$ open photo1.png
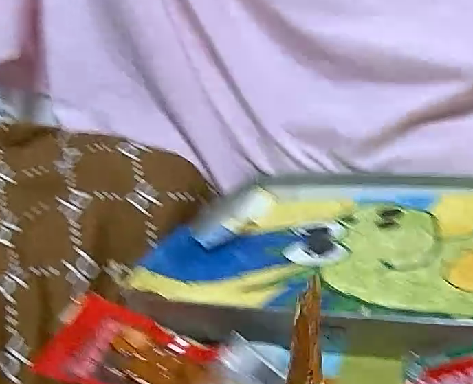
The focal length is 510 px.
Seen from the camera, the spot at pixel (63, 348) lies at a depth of 13.4 inches.
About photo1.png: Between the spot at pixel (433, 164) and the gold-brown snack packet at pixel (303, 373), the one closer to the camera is the gold-brown snack packet at pixel (303, 373).
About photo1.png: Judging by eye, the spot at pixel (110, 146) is 21.2 inches from the camera.
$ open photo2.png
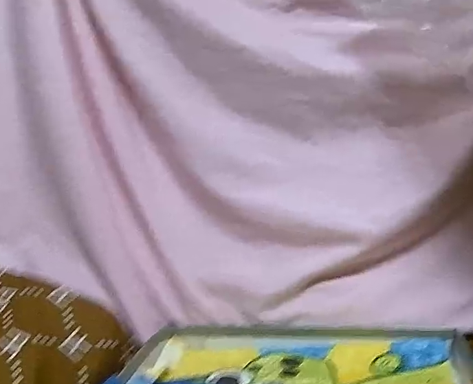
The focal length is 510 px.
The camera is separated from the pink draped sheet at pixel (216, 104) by 26.0 inches.
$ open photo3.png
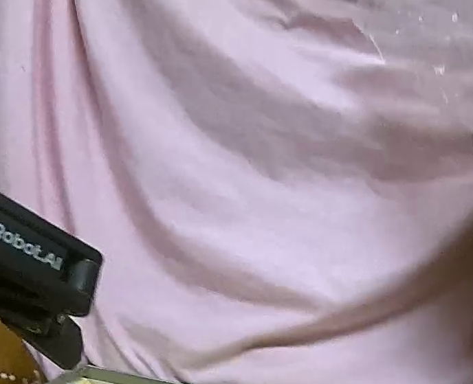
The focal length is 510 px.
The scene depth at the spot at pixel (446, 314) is 19.9 inches.
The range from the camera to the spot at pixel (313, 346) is 19.4 inches.
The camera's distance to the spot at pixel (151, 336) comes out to 19.8 inches.
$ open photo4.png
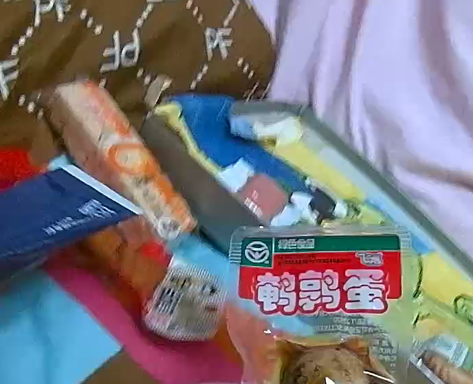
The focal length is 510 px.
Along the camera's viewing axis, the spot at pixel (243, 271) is 6.8 inches out.
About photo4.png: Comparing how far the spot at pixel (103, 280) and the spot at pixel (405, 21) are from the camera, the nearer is the spot at pixel (103, 280).
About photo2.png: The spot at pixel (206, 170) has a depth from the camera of 25.2 inches.
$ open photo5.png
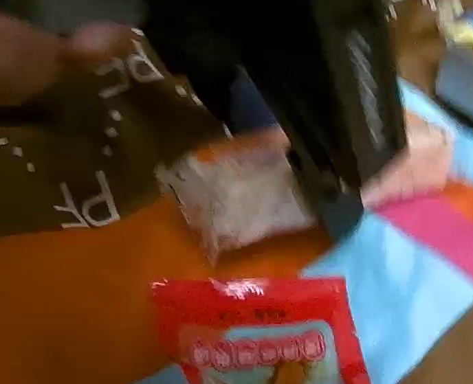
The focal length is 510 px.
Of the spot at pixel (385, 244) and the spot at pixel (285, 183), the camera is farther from the spot at pixel (385, 244).
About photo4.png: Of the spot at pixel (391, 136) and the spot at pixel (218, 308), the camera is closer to the spot at pixel (218, 308).
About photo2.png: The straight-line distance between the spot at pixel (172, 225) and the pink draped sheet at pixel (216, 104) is 6.5 inches.
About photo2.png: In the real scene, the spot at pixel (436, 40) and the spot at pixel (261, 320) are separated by 17.3 inches, point to point.
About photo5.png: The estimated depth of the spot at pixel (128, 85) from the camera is 9.1 inches.
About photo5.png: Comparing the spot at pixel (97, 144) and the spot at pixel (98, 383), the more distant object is the spot at pixel (97, 144).
